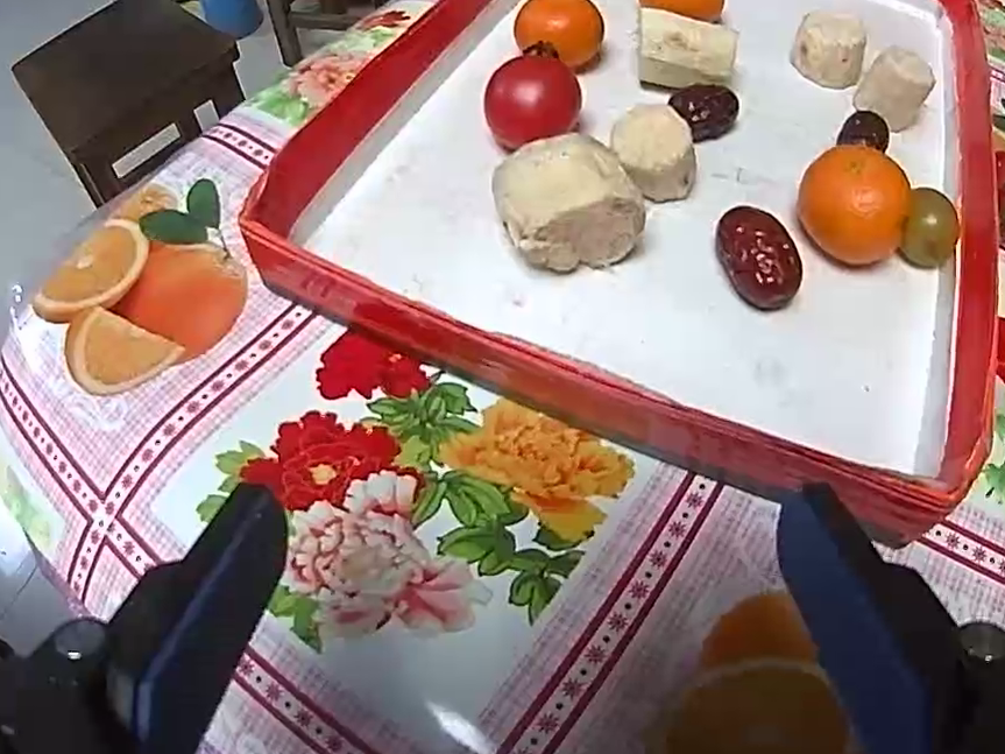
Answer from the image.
Question: how long is the dark red date located at (755, 248)
[mm] Roughly is fine.
Answer: I'd guess 31 millimetres.

